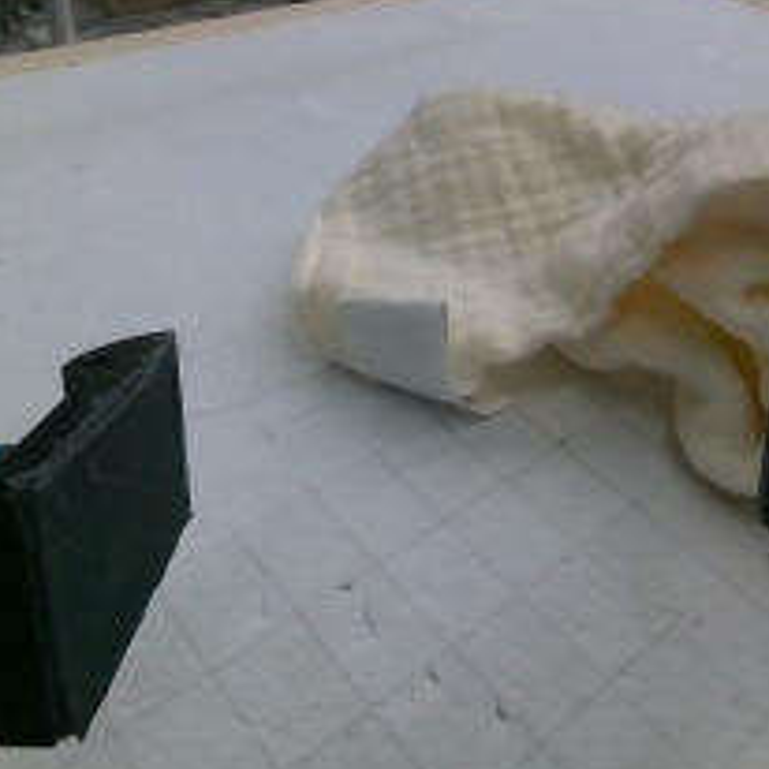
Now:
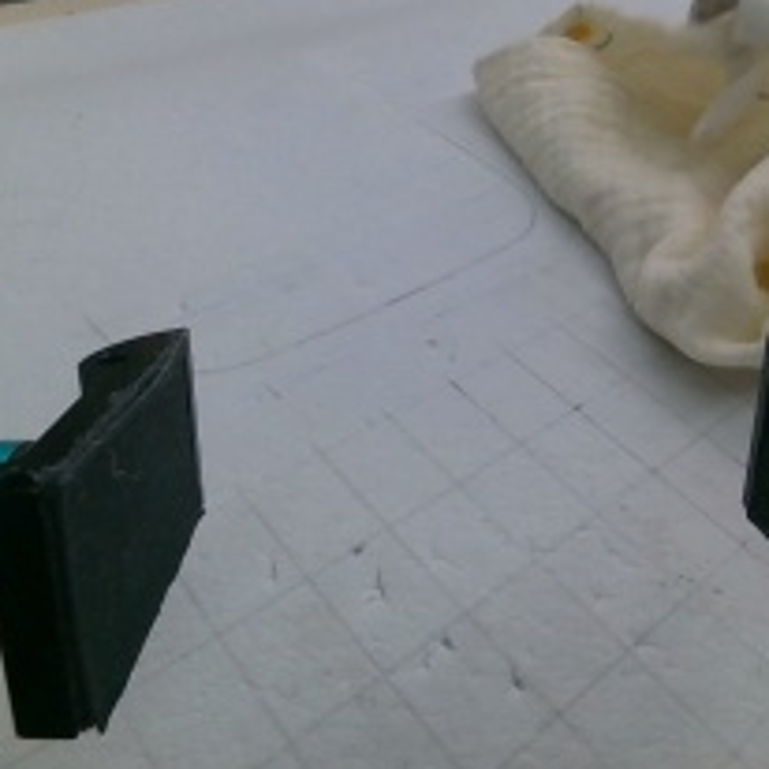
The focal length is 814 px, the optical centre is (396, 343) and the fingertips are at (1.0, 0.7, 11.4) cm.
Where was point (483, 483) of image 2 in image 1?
[469, 519]
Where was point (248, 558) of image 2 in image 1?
[240, 595]
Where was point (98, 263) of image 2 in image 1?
[98, 308]
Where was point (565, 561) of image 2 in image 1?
[549, 595]
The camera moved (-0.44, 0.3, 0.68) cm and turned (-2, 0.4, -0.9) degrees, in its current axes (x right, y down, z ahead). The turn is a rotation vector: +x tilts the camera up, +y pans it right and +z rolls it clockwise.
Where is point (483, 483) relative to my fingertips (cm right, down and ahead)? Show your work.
In image 1: (469, 519)
Lens distortion: small
Without the rotation = (469, 519) rotated by (2, -0.4, 0.9) degrees = (460, 490)
Shift in x = 460 − 483 = -23 px
Pixels from centre = 460 − 396 = 64 px
Depth = (focal length × move right − pixels from centre × move ahead) ÷ shift = (814 × (-0.44) − 64 × 0.68) ÷ (-23) = (-358.16 − 43.52) ÷ (-23) = -401.68 ÷ (-23) = 17.5 cm
Right of the camera = (x − centre x) × depth ÷ focal length = (483 − 396) × 17.5 ÷ 814 = 1.9 cm
Down from the camera = (y − centre y) × depth ÷ focal length = (483 − 343) × 17.5 ÷ 814 = 3.0 cm
From the fingertips = (right, down, depth) − fingertips = (1.9, 3.0, 17.5) − (1.0, 0.7, 11.4) = (0.9, 2.3, 6.1) cm
Between the fingers? no
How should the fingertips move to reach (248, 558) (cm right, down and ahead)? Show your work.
In image 1: (240, 595)
Lens distortion: small
Without the rotation = (240, 595) rotated by (2, -0.4, 0.9) degrees = (232, 562)
Shift in x = 232 − 248 = -16 px
Pixels from centre = 232 − 396 = -164 px
Depth = (focal length × move right − pixels from centre × move ahead) ÷ shift = (814 × (-0.44) − (-164) × 0.68) ÷ (-16) = (-358.16 − (-111.52)) ÷ (-16) = -246.64 ÷ (-16) = 15.4 cm
Right of the camera = (x − centre x) × depth ÷ focal length = (248 − 396) × 15.4 ÷ 814 = -2.8 cm
Down from the camera = (y − centre y) × depth ÷ focal length = (558 − 343) × 15.4 ÷ 814 = 4.1 cm
From the fingertips = (right, down, depth) − fingertips = (-2.8, 4.1, 15.4) − (1.0, 0.7, 11.4) = (-3.8, 3.4, 4.0) cm
Between the fingers? no
